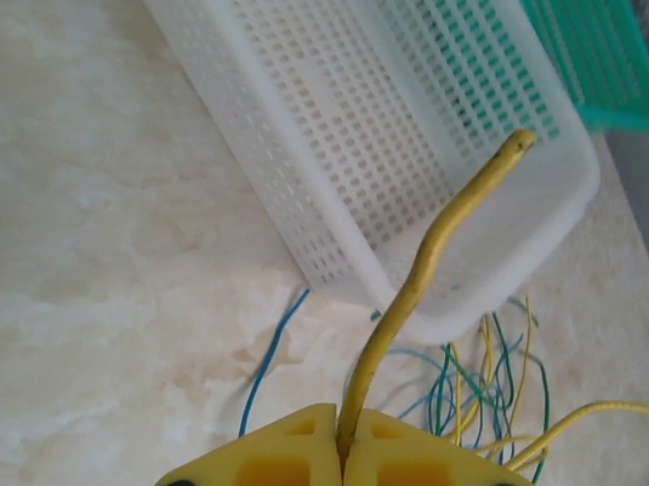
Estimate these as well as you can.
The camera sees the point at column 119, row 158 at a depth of 27.3 centimeters.
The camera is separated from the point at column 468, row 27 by 37.9 centimeters.
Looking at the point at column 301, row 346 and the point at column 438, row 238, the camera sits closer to the point at column 438, row 238.
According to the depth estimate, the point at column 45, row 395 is 22.0 centimeters from the camera.
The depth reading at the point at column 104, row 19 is 29.3 centimeters.
